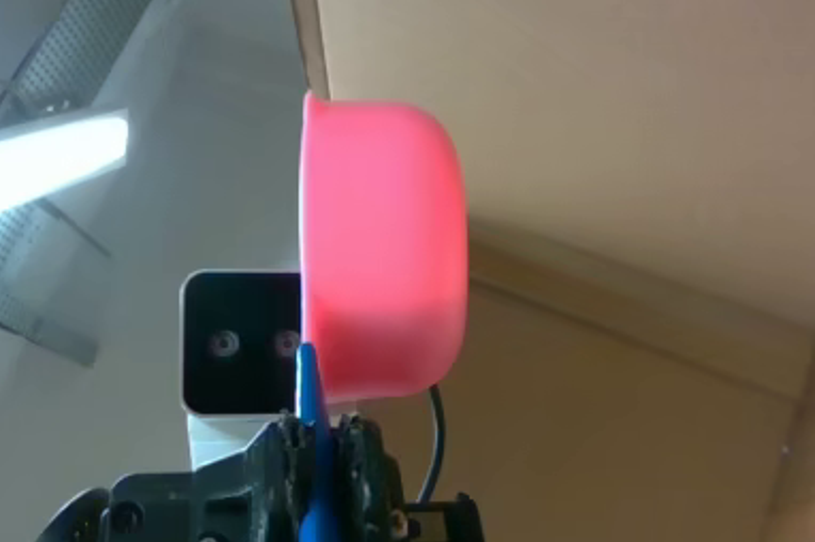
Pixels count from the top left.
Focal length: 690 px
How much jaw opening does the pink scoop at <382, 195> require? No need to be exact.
35 mm.
